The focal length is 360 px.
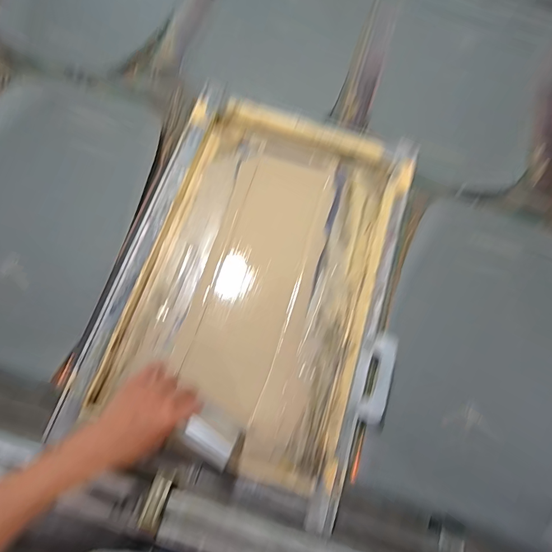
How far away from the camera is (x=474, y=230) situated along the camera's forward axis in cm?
66.4

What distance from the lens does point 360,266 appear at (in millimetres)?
636

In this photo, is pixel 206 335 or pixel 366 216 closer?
pixel 206 335

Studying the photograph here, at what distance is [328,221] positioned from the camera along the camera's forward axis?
65.9cm

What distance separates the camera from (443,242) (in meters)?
0.665

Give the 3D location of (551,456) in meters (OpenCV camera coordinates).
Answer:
(0.425, 0.278, 0.556)

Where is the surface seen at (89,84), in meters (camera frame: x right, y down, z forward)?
(-0.372, -0.382, 0.715)

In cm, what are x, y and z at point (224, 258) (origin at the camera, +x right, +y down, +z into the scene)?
(-9.0, -3.1, 63.2)

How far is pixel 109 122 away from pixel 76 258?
12.11 inches

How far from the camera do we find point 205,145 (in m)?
0.677

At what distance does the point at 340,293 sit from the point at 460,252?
24.9 cm

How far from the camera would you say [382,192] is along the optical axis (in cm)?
67.6

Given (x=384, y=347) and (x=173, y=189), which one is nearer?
(x=384, y=347)

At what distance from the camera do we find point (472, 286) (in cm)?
66.1

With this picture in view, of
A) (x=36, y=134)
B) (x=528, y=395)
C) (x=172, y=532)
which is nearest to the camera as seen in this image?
(x=172, y=532)

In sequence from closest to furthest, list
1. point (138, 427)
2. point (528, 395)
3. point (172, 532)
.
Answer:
point (138, 427)
point (172, 532)
point (528, 395)

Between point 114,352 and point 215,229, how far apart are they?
0.261 m

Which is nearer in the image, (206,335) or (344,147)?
(206,335)

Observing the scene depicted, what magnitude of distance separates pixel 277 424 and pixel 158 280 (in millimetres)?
304

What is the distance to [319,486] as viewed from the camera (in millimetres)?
515

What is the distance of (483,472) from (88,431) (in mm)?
575

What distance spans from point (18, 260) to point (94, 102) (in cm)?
35.2

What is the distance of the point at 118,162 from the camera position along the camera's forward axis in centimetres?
81.6
